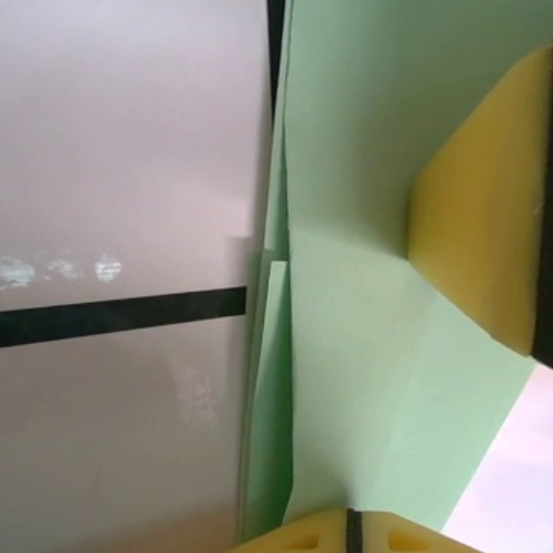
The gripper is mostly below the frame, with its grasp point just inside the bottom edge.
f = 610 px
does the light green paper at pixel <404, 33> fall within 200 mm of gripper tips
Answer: Yes
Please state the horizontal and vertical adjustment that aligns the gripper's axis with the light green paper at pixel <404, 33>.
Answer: Right 8 mm; up 70 mm
